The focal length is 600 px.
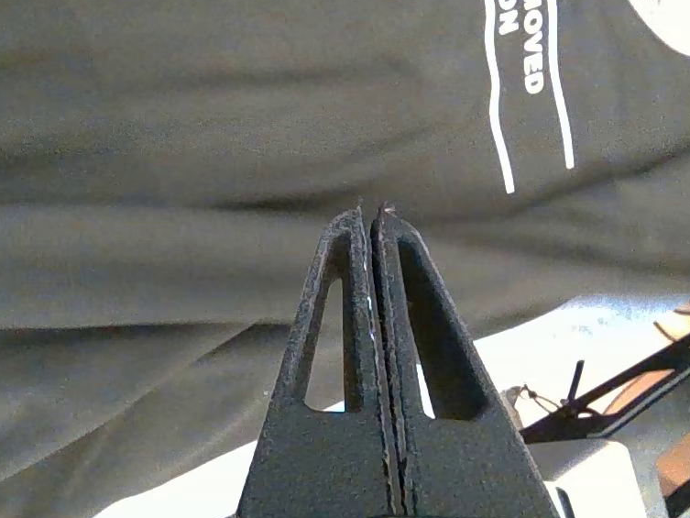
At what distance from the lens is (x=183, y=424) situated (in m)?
0.183

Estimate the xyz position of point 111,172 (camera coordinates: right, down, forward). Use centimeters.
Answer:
(-6.1, -2.2, 15.2)

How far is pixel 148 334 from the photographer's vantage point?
0.545 ft

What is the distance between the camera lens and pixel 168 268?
0.163 meters

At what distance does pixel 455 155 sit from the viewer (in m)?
0.205

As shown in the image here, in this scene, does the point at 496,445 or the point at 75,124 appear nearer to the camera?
the point at 496,445

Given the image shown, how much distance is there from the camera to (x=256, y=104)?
168 mm

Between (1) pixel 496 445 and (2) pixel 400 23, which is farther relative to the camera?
(2) pixel 400 23

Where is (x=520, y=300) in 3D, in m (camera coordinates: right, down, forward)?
(0.068, 0.016, 0.236)

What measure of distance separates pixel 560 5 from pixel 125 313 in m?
0.179

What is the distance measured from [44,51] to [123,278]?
0.060 metres

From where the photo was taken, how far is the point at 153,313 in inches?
6.42

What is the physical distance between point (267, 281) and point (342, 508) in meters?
0.111

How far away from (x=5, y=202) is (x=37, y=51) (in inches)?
1.46

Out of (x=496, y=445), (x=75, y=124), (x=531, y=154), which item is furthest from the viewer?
(x=531, y=154)

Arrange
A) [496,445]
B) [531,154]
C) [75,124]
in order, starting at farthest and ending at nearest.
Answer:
[531,154], [75,124], [496,445]

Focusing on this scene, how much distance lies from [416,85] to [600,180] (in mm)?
97

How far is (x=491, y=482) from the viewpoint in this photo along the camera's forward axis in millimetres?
75

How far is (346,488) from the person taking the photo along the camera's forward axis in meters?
0.074

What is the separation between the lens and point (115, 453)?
17.5 centimetres

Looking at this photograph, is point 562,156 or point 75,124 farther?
point 562,156

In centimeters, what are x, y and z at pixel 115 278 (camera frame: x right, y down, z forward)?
(-6.2, 0.5, 15.6)

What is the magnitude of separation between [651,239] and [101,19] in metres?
0.232
